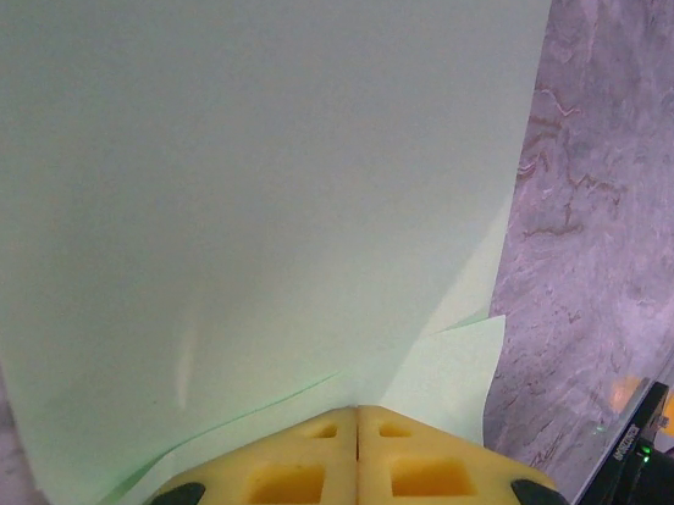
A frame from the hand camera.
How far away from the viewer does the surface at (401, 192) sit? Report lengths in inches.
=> It's 3.5 inches away.
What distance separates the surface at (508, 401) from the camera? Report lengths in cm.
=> 15.4 centimetres or so.
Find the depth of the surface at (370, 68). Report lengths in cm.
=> Maybe 7.4 centimetres.
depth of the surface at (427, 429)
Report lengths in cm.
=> I'd say 7.8 centimetres.
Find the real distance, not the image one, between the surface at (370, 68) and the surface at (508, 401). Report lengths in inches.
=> About 4.8 inches.
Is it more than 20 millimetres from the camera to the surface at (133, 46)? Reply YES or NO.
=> YES
